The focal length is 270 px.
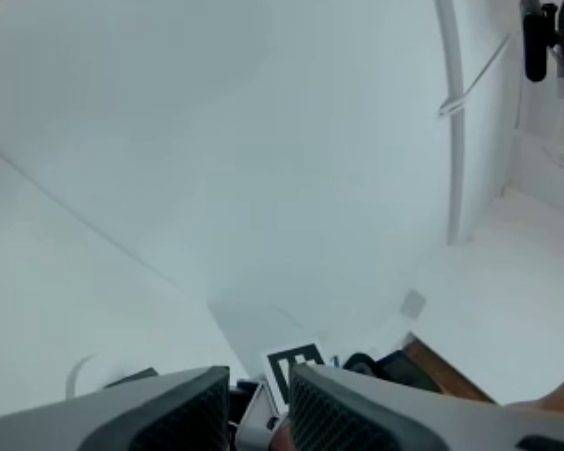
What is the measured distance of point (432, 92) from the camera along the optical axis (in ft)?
3.411

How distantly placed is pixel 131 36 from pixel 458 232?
2201mm

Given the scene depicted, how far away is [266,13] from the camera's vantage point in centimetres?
53.7

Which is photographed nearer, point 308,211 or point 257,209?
point 257,209

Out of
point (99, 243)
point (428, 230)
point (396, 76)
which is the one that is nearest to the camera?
point (99, 243)

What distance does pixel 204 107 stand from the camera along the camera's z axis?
1.849 ft

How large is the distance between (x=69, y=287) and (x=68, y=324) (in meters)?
0.077

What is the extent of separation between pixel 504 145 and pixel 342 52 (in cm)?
191.6

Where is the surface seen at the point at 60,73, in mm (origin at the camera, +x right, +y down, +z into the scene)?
(-405, -289, 365)

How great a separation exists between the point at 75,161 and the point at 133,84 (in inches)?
7.81

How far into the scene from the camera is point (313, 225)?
3.139 ft

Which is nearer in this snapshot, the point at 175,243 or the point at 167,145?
the point at 167,145

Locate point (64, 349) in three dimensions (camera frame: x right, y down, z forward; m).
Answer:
(-0.246, 0.141, 0.232)

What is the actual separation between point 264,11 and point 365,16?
14.18 inches

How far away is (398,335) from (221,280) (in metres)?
1.684

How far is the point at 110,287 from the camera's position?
42.1cm

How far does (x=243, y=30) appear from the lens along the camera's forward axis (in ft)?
1.741

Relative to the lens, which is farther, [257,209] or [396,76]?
[396,76]

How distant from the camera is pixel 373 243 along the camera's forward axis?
50.08 inches

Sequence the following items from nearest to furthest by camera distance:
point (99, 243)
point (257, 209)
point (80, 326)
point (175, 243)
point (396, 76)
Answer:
point (80, 326), point (99, 243), point (175, 243), point (257, 209), point (396, 76)

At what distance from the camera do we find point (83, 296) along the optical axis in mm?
335

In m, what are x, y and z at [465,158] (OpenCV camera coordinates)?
(1.060, -0.388, 1.366)

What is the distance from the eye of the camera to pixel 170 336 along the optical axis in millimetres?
477
